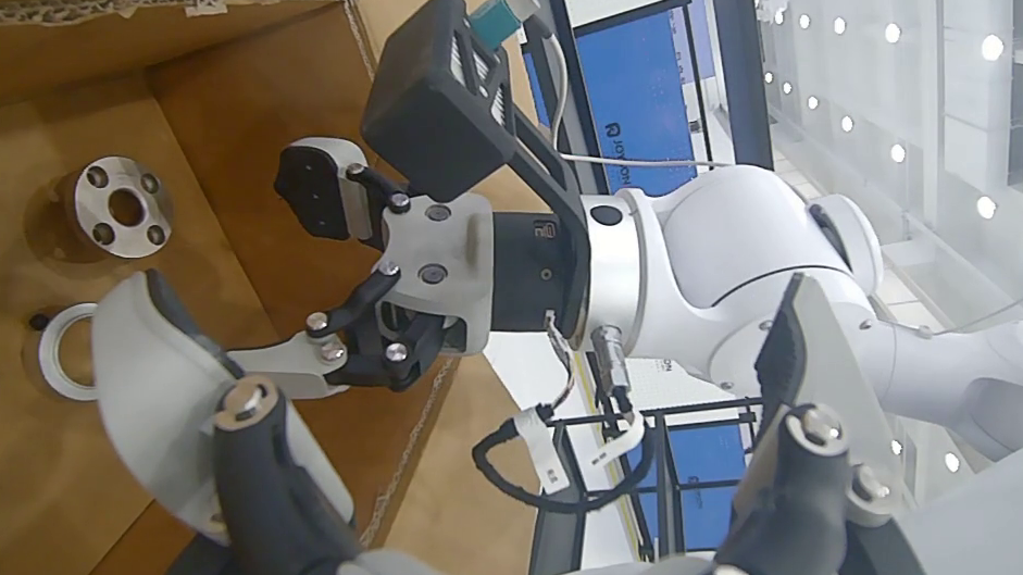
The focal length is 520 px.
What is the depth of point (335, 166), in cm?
25.2
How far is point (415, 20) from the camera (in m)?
0.164
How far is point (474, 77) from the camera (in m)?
0.142
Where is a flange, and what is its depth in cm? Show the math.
Location: (112, 208)
Endpoints: (105, 156), (130, 260)
Apparent size = √((130 - 105)² + (260 - 156)²) = 107 px
True size ≈ 5.6 cm
Depth = focal length × true size / apparent size = 520 × 5.6 / 107 = 27.2 cm
